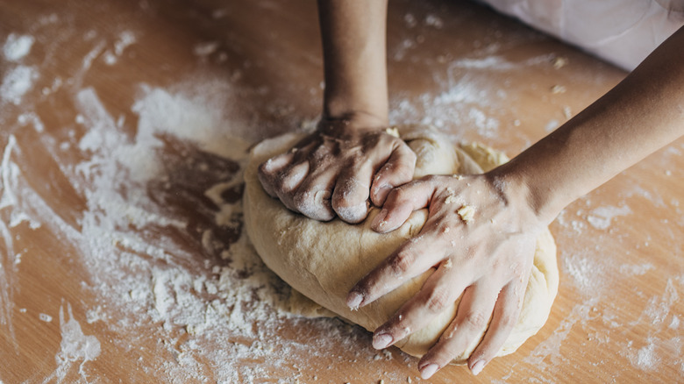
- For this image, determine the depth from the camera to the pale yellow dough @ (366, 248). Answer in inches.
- approx. 22.8 inches
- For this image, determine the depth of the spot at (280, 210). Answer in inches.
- approx. 24.7 inches
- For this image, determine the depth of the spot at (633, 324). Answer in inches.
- approx. 24.4 inches
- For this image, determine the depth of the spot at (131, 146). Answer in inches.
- approx. 30.6 inches
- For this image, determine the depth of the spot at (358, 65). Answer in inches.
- approx. 26.8 inches
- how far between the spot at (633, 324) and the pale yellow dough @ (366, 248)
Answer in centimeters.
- approx. 25.1 centimeters
